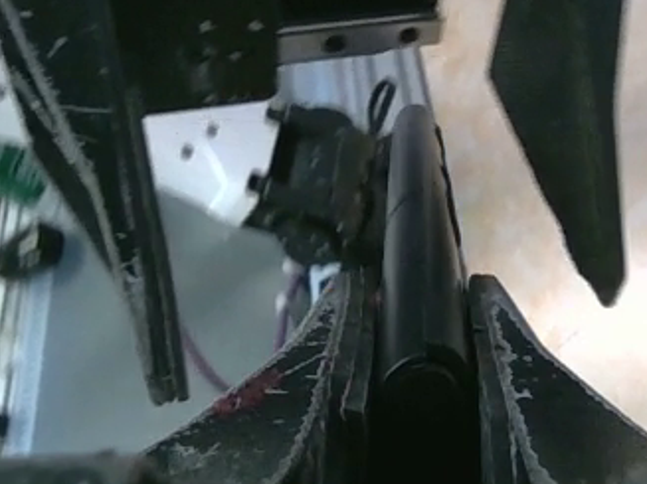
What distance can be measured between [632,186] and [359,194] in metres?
0.172

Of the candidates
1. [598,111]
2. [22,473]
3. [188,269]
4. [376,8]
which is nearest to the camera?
[22,473]

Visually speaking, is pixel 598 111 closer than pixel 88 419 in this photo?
Yes

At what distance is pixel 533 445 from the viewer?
7.7 cm

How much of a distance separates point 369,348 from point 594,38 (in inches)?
3.93

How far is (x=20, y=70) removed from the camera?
0.154 metres

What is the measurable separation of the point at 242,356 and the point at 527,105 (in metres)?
0.516

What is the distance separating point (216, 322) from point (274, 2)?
0.557 m

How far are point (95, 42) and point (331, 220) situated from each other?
37.2 centimetres

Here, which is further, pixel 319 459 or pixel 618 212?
pixel 618 212

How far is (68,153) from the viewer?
0.530 feet

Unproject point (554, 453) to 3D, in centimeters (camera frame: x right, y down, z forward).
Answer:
(2.0, 1.8, 7.4)

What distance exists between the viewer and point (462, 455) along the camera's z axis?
0.322ft

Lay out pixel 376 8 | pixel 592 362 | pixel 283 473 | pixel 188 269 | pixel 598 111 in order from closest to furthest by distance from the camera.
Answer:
pixel 283 473 < pixel 598 111 < pixel 376 8 < pixel 592 362 < pixel 188 269

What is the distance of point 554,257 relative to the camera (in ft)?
1.753

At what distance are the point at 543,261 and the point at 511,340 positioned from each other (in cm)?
45.1

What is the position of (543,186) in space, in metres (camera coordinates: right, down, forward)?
(0.053, -0.013, 0.201)

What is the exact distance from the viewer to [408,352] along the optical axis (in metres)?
0.102

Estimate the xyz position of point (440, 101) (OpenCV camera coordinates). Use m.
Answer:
(0.092, -0.110, 0.661)

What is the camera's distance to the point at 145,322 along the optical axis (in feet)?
0.535

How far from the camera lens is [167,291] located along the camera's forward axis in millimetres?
164

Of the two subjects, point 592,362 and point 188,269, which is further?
point 188,269

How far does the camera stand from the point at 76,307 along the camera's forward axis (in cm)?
89.0
